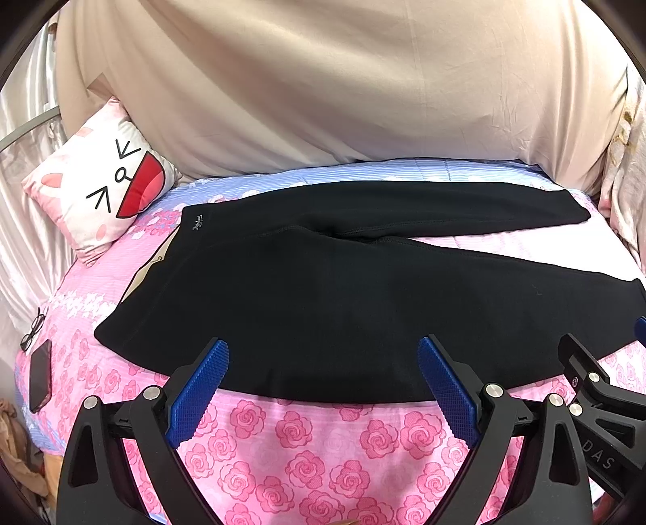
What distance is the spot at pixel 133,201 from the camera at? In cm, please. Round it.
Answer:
47 cm
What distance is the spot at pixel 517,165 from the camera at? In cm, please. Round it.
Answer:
47 cm
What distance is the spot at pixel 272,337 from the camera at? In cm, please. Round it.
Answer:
23 cm
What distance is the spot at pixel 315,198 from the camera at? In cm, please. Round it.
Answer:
40 cm
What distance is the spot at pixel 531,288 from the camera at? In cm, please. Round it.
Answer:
22 cm
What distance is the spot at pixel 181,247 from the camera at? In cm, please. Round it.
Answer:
37 cm
